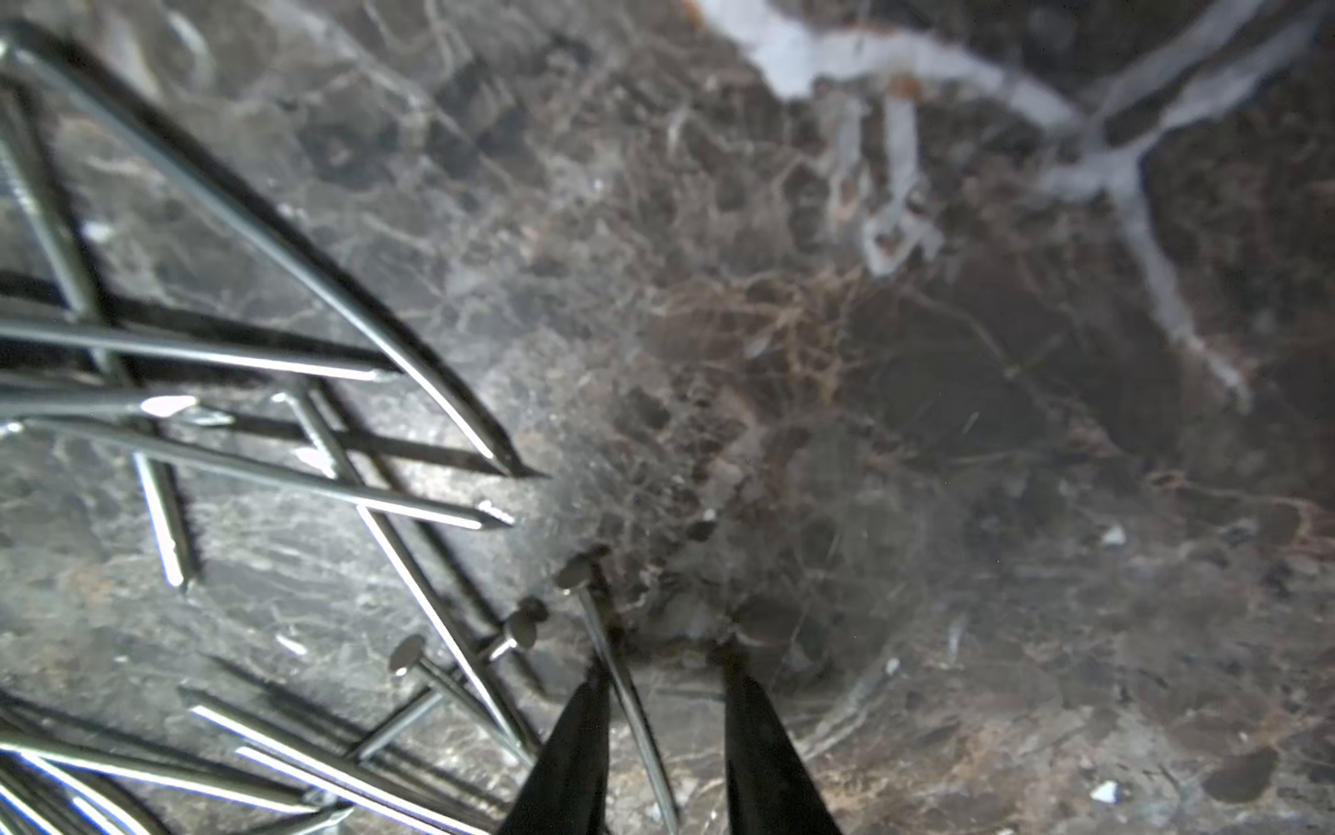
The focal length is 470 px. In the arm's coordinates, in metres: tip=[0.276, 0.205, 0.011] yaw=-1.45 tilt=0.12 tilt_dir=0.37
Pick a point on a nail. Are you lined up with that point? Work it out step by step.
Nail: at (577, 575)
Going straight down, the gripper lands at: (664, 691)
Gap right in the picture ≈ -0.016 m
Gap up in the picture ≈ 0.026 m
Picture right, in the arm's axes = (cos(yaw), sin(yaw)) = (cos(-1.45), sin(-1.45)) = (0.121, -0.993)
Picture up, in the arm's axes = (-sin(yaw), cos(yaw)) = (0.993, 0.121)
Move = gap right * picture right + gap up * picture up = -0.016 * (0.121, -0.993) + 0.026 * (0.993, 0.121) = (0.024, 0.019) m
New position = tip + move = (0.276, 0.205) + (0.024, 0.019) = (0.300, 0.224) m
Distance to move = sqrt(0.024^2 + 0.019^2) = 0.031 m
Lined up (within 0.02 m)? 0.031 >= 0.02, so no
